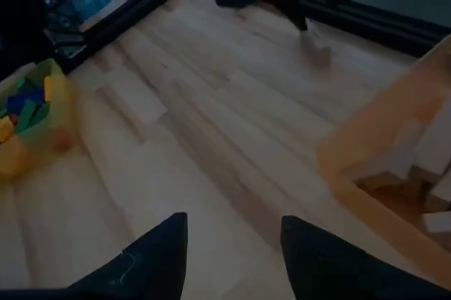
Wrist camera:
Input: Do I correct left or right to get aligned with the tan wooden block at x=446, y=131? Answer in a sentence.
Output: In this image, the tan wooden block at x=446, y=131 sits on the gripper's right.
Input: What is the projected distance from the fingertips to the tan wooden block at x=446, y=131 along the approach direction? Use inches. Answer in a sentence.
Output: The along-axis distance from the fingertips to the tan wooden block at x=446, y=131 works out to 5.6in.
